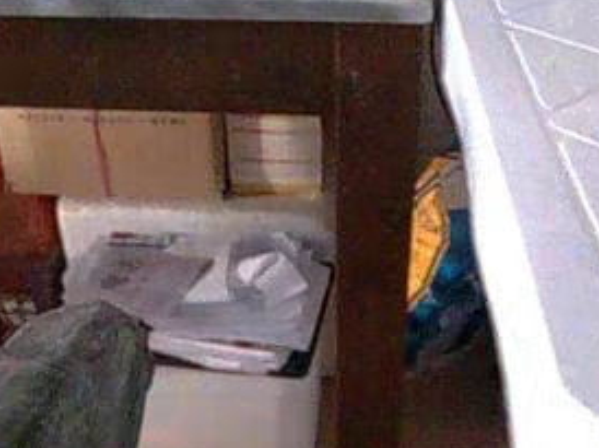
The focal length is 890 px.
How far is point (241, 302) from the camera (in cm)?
103.9
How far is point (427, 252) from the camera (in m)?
0.958
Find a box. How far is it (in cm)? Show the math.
Pixel: (95, 154)
Opposite edges: (1, 154), (221, 154)
Size in pixels = 221 − 1 = 220 px
Actual size ≈ 29.0 cm
Distance from the camera = focal length × actual size / size in pixels = 890 × 29.0 / 220 = 117.3 cm
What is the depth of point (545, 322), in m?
0.263
